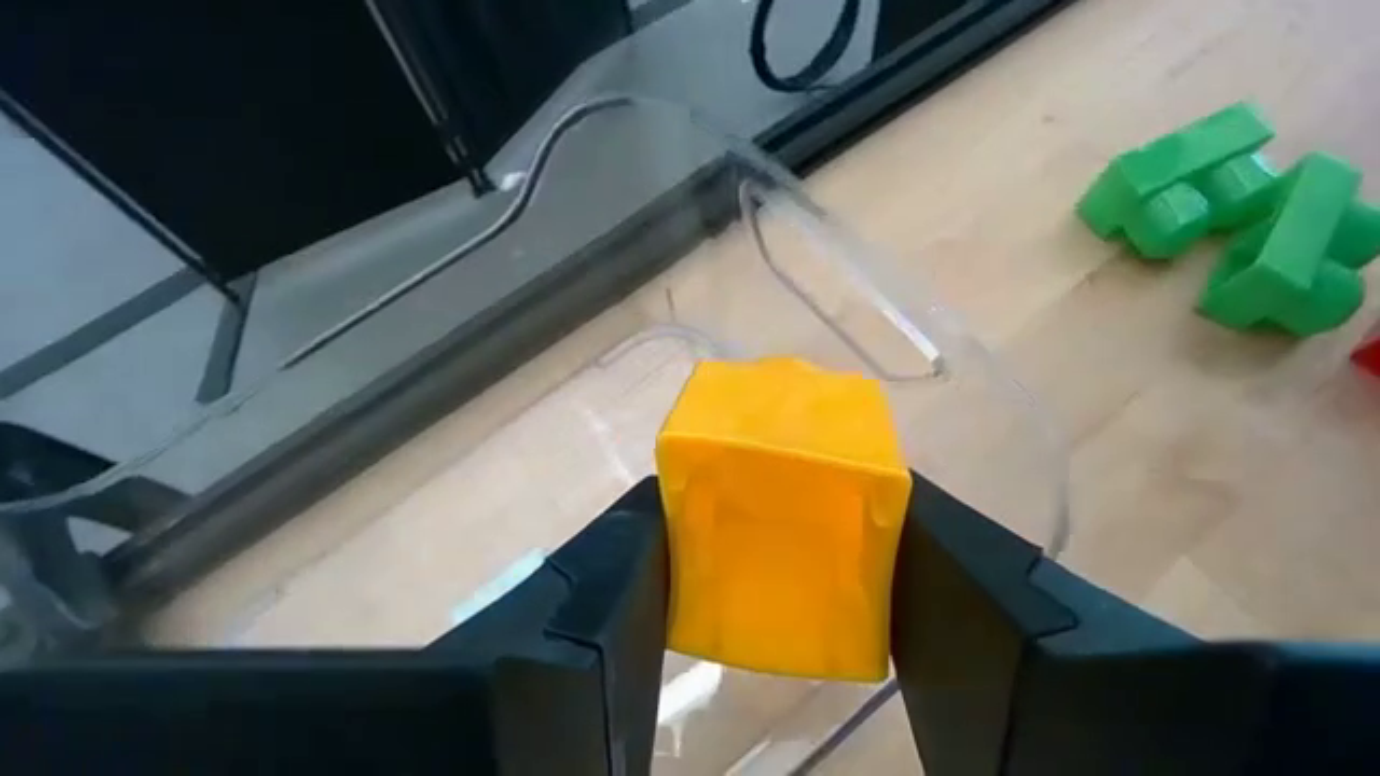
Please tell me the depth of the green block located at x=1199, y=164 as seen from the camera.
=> 265 mm
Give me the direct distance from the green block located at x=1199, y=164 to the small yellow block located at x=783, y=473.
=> 273 mm
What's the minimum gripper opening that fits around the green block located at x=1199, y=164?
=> 39 mm
